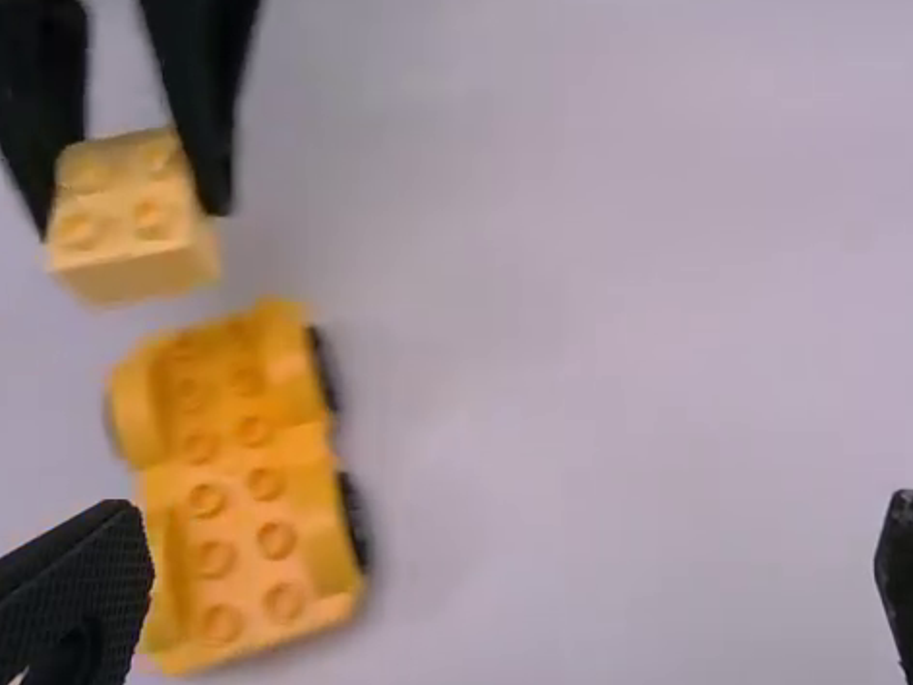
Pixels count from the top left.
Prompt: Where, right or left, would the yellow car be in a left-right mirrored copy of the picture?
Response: Right.

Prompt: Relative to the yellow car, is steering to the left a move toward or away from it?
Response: Toward.

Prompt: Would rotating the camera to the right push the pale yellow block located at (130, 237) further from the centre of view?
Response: Yes.

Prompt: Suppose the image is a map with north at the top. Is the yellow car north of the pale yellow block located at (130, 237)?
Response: No.

